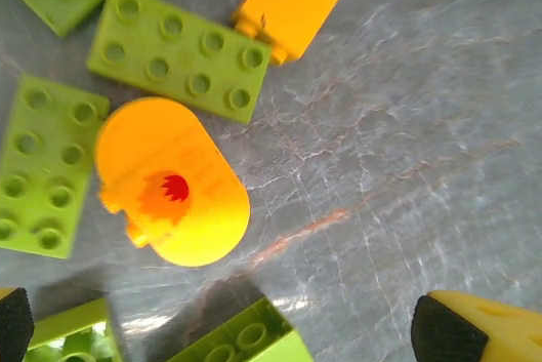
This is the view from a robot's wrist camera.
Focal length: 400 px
After releasing the green lego near 41,179, which way in the camera image should the wrist move to get to the orange lego near 184,202, right or left?
=> Right.
If this photo were printed on clear film and viewed from the back, would the orange lego near 184,202 be on the right or left of the green lego near 41,179?
=> Left.
A scanner reads this picture one horizontal line at a time, beginning with the bottom line. Which of the green brick near 155,46 or the orange lego near 184,202 does it reach first?
=> The orange lego.
